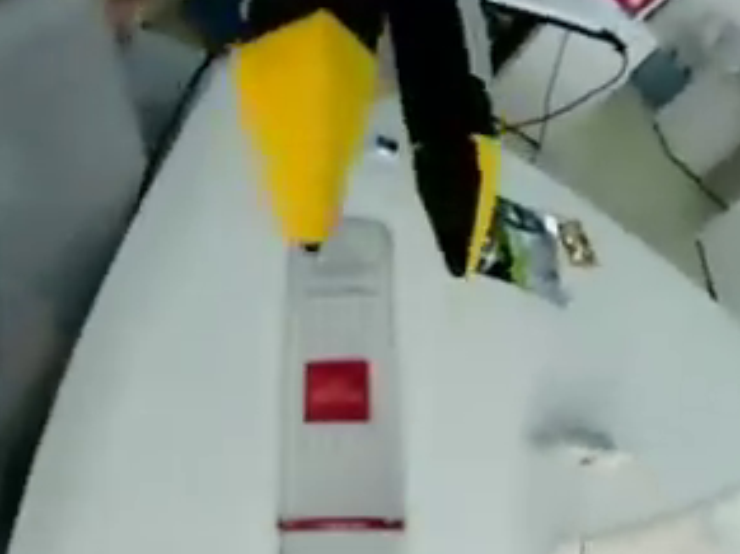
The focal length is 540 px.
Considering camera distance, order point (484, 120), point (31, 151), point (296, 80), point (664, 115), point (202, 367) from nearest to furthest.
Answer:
point (296, 80) < point (484, 120) < point (31, 151) < point (202, 367) < point (664, 115)

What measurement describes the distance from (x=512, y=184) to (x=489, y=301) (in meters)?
0.185

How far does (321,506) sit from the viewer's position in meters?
0.105

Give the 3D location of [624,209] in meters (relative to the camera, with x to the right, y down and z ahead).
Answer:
(1.269, -0.373, 2.454)

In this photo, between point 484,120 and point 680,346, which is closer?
point 484,120

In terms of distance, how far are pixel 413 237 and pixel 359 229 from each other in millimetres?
325

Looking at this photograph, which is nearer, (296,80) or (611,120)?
(296,80)

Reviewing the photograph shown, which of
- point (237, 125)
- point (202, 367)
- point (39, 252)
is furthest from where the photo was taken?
point (237, 125)

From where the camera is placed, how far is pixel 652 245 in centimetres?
243.7

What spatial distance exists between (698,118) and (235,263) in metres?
3.868

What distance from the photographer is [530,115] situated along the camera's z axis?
2.108m

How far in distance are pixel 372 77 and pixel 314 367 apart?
0.069 metres

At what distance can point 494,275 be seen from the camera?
49.1 cm

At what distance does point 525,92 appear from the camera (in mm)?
2033

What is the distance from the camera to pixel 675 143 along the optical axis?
3356 mm

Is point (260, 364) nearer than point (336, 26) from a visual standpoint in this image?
No

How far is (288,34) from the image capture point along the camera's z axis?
0.348 feet

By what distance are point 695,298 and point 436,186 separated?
2.398ft

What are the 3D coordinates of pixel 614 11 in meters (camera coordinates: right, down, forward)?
(0.297, -0.335, 0.546)

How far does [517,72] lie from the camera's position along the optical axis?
1962 millimetres

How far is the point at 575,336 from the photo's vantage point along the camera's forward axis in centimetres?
51.1

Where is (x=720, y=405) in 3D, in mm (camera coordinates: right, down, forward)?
(501, 160, 621)

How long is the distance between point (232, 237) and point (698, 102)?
12.754ft
